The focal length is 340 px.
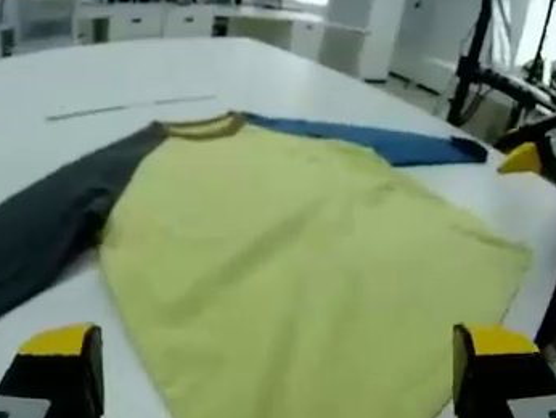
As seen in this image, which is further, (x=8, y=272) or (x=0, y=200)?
(x=0, y=200)

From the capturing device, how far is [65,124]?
0.401 m

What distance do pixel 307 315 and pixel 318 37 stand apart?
11.103 feet

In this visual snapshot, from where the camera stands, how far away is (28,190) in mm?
270

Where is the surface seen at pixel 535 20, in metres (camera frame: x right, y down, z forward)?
(3.249, -2.278, 2.838)

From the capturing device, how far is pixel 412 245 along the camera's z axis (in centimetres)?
30.1

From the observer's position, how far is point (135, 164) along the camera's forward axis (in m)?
0.337

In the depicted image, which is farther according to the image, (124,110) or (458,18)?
(458,18)

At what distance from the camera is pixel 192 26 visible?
223.2cm

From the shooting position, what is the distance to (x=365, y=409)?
6.58 inches

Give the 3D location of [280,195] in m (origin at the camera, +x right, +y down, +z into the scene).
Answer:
(0.002, -0.013, 0.331)

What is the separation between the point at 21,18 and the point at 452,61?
4.825 m

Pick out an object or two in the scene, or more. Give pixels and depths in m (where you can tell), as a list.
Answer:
- blue sleeve [367,140]
- garment [294,274]: 0.250 m

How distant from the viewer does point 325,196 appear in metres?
0.342

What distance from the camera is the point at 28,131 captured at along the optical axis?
1.220 feet

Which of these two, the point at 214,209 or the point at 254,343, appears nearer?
the point at 254,343

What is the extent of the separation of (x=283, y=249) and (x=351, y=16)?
4491 millimetres

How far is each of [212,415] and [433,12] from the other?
5.203 metres
